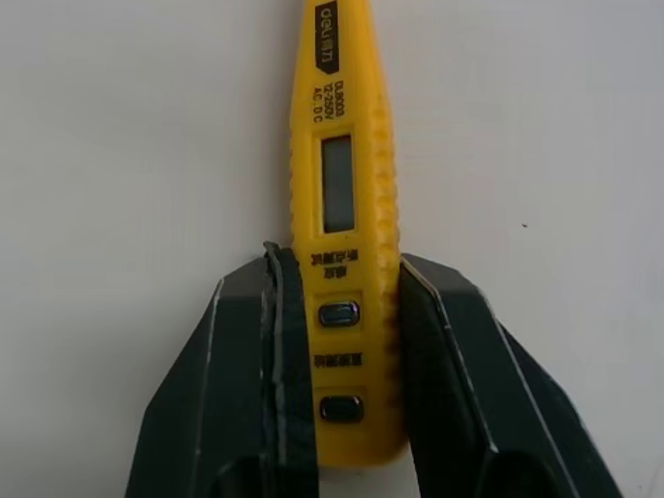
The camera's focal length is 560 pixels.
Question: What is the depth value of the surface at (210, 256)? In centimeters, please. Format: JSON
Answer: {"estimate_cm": 9.1}

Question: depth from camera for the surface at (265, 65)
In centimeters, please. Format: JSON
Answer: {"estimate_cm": 10.0}

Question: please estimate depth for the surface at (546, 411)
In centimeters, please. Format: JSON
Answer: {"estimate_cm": 6.1}

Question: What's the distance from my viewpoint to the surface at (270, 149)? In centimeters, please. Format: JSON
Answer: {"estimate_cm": 9.6}

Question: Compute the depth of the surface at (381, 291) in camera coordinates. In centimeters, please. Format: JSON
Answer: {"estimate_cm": 8.7}

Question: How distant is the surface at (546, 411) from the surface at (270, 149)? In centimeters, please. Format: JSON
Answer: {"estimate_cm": 6.0}

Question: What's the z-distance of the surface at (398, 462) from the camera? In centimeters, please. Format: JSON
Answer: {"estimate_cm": 8.7}

